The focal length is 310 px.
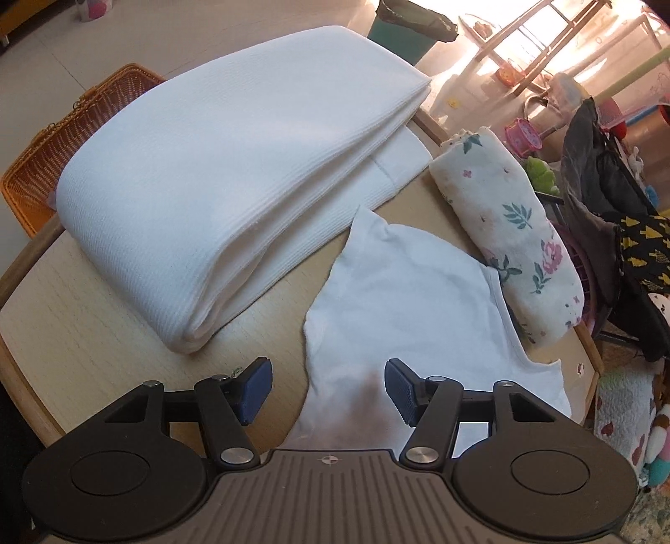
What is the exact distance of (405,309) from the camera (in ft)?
0.663

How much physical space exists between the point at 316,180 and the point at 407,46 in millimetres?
1005

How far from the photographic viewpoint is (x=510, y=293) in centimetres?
21.9

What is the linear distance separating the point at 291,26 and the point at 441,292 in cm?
119.7

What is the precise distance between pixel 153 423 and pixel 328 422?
0.123 m

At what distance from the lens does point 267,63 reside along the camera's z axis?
0.489ft

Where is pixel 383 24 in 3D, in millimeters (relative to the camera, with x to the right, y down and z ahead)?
(167, -850, 720)

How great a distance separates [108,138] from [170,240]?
0.070 meters

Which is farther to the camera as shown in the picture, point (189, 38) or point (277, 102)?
point (189, 38)

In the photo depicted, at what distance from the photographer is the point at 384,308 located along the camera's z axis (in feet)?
0.648

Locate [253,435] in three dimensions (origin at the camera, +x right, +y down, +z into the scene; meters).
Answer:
(-0.044, 0.082, 0.160)

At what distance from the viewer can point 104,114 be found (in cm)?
47.1

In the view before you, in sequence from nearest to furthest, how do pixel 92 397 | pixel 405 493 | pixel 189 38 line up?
pixel 405 493 → pixel 92 397 → pixel 189 38

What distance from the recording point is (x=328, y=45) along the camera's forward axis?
175 millimetres

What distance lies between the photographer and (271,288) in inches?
7.16

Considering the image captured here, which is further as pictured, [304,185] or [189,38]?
[189,38]

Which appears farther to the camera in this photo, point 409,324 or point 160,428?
point 409,324

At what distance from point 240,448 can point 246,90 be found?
16.2 centimetres

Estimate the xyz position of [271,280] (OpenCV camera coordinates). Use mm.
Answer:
(-34, -6, 176)

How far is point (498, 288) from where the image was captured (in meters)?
0.218

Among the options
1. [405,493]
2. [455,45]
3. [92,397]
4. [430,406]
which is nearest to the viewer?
[405,493]

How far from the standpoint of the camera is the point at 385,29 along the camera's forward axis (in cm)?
73.2

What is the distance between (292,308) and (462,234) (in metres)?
0.151
